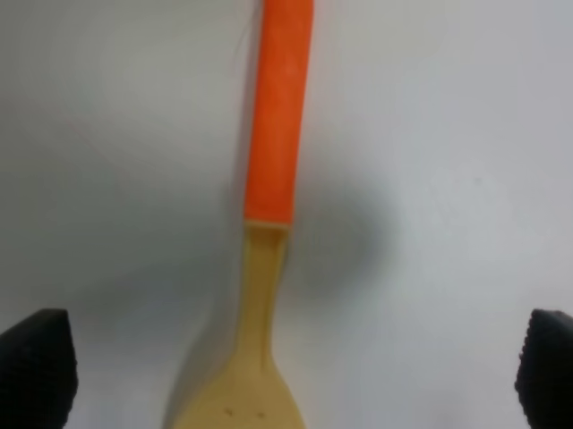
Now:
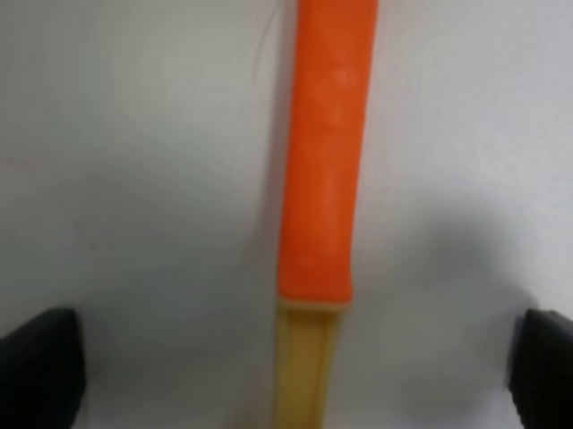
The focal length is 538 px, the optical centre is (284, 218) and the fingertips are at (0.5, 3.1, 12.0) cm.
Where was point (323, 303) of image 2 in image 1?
[274, 223]
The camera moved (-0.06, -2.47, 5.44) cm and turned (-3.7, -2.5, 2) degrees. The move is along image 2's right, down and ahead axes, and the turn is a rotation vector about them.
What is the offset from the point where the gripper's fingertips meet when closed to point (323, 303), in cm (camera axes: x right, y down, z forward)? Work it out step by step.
Match in image 1: (274, 223)
Lens distortion: small
Without the rotation = (274, 223) rotated by (3.7, 2.5, -2) degrees = (297, 188)
Disparity in y = 188 - 303 = -115 px
Pixels from centre = 188 - 218 = -30 px
Depth = (focal length × move down - pixels from centre × move ahead) / disparity = (538 × (-2.47) - (-30) × 5.44) / (-115) = (-1328.86 - (-163.2)) / (-115) = -1165.66 / (-115) = 10.1 cm
Right of the camera = (x - centre x) × depth / focal length = (323 - 284) × 10.1 / 538 = 0.7 cm
Down from the camera = (y - centre y) × depth / focal length = (303 - 218) × 10.1 / 538 = 1.6 cm
Offset = (right, down, depth) - fingertips = (0.7, 1.6, 10.1) - (0.5, 3.1, 12.0) = (0.2, -1.5, -1.9) cm
Is that point where the fingertips would close? no
